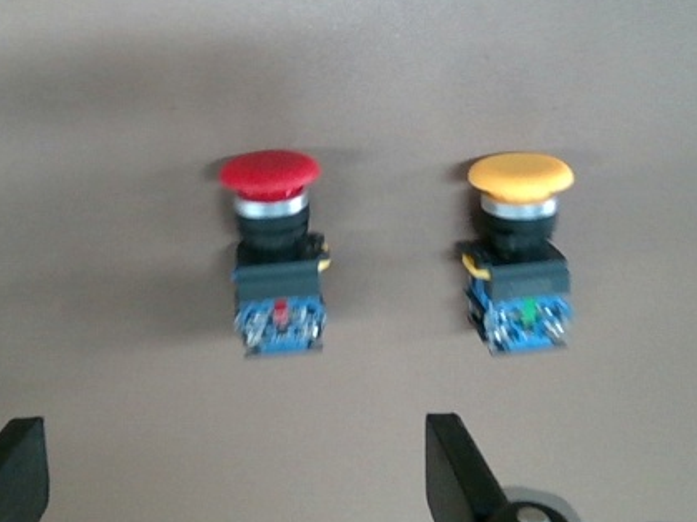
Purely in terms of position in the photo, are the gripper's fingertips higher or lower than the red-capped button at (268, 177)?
The gripper's fingertips are lower in the photo.
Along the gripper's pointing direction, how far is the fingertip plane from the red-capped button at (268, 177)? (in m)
Roughly 0.079 meters ahead of the tips.
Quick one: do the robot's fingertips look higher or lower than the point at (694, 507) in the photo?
In the photo, the robot's fingertips appear higher than the point at (694, 507).
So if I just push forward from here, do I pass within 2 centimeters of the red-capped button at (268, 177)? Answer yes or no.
No
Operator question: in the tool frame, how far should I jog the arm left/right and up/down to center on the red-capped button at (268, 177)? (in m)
You'd move 0.008 meters to the right and 0.056 meters up.
